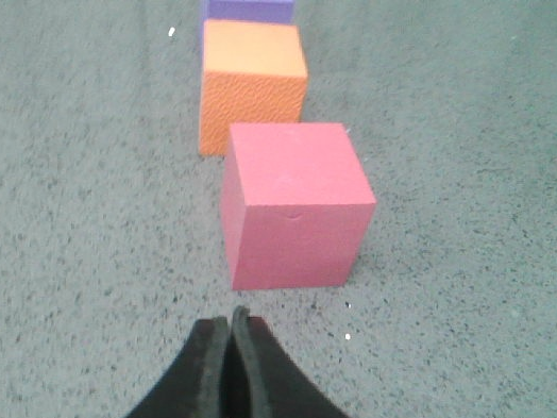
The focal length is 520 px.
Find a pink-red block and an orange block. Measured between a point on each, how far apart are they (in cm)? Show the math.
Pink-red block: at (297, 201), depth ≈ 22.8 cm
Orange block: at (254, 74), depth ≈ 30.0 cm
Gap across the image ≈ 7.8 cm
Depth gap = 30.0 − 22.8 = 7.2 cm
Straight-line distance = √(gap across the image² + depth gap²) = √(7.8² + 7.2²) = 10.6 cm
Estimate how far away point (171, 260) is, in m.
0.28
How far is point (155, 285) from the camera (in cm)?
26.4
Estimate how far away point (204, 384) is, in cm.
8.7
